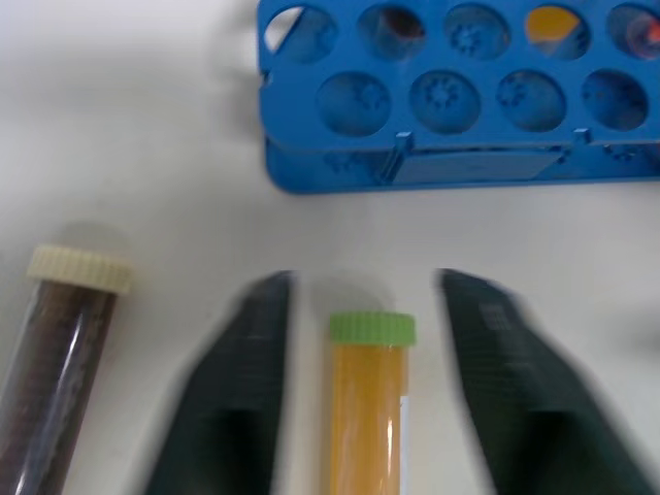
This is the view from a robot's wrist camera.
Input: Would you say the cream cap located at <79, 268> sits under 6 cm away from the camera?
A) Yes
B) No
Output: B) No
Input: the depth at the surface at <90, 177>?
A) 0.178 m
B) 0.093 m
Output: A) 0.178 m
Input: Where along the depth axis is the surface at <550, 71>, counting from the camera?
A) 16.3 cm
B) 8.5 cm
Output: A) 16.3 cm
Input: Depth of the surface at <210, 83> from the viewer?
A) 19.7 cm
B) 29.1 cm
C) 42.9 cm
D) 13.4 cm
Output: A) 19.7 cm
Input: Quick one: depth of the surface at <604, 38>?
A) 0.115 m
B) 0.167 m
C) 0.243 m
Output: B) 0.167 m
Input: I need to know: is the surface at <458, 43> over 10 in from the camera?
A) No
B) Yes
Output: A) No
